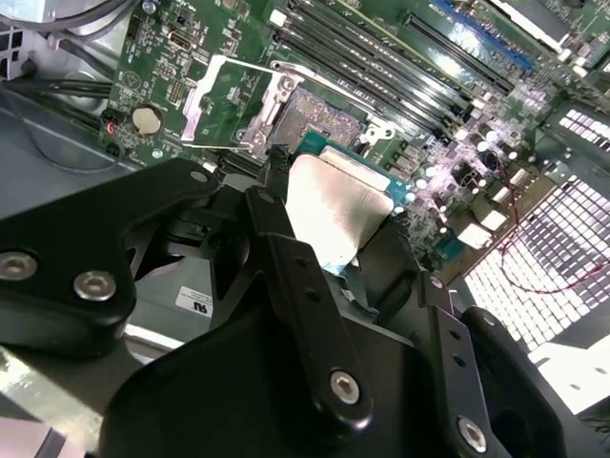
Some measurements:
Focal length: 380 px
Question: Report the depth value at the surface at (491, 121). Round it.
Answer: I'd estimate 28 cm.

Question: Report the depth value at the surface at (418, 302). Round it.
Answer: I'd estimate 11 cm.

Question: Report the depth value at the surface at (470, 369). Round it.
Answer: I'd estimate 8 cm.

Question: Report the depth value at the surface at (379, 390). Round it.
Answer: I'd estimate 7 cm.

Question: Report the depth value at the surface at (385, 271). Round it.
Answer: I'd estimate 14 cm.

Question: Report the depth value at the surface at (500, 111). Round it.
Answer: I'd estimate 27 cm.

